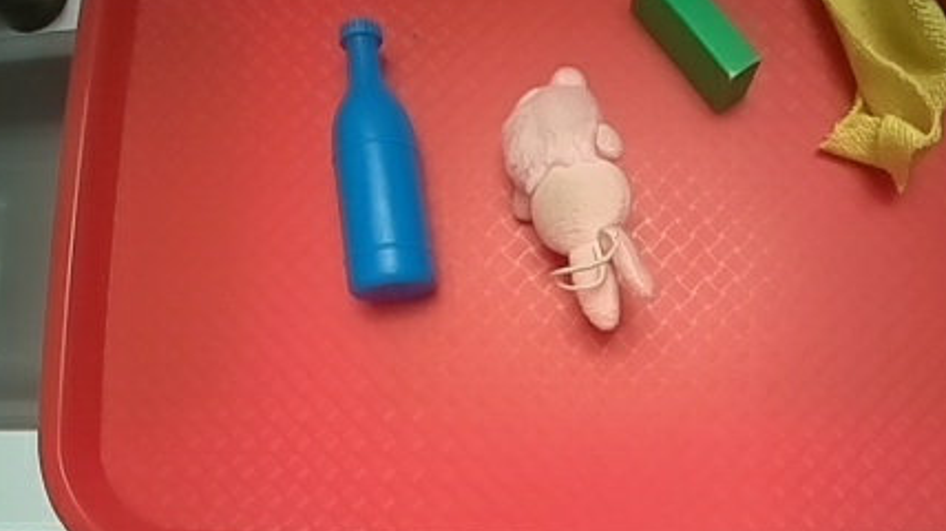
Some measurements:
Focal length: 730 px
The distance between the lens and the green block at pixel (690, 27) is eleven inches.
At full length, the blue bottle at pixel (383, 193) measures close to four inches.
The crumpled yellow cloth at pixel (927, 23) and the blue bottle at pixel (383, 193) sit about eight inches from each other.
The real-world distance between the green block at pixel (690, 27) and the pink plush bunny at pixel (571, 193) is approximately three inches.
